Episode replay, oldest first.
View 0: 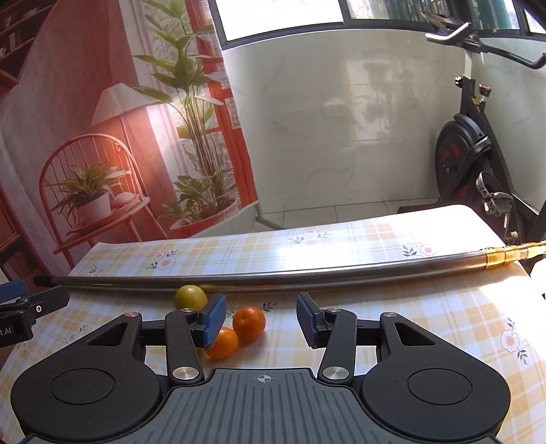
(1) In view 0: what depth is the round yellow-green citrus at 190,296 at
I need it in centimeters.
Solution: Approximately 31 cm.
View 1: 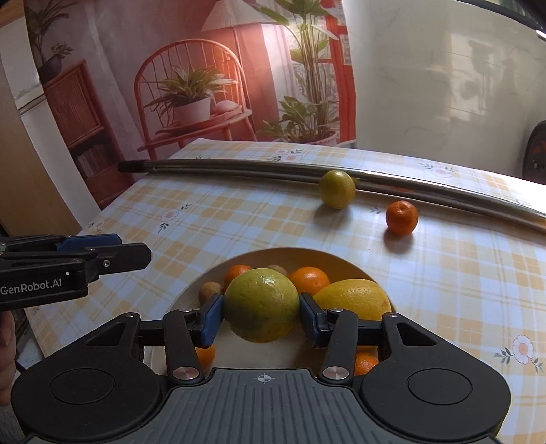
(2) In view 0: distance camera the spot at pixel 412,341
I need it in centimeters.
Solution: Depth: 7 cm.
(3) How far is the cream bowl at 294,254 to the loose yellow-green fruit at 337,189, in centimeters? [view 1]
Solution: About 11 cm apart.
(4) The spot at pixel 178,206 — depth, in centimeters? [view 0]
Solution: 105 cm, roughly.
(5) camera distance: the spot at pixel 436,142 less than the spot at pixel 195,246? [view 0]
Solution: Nope
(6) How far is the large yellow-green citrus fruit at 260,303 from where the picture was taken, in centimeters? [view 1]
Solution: The depth is 13 cm.
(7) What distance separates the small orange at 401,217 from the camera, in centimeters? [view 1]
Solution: About 24 cm from the camera.
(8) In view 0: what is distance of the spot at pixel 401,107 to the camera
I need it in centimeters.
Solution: Around 105 cm.
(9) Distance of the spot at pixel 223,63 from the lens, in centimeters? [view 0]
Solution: Roughly 91 cm.
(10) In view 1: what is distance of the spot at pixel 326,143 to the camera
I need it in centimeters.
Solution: Roughly 109 cm.
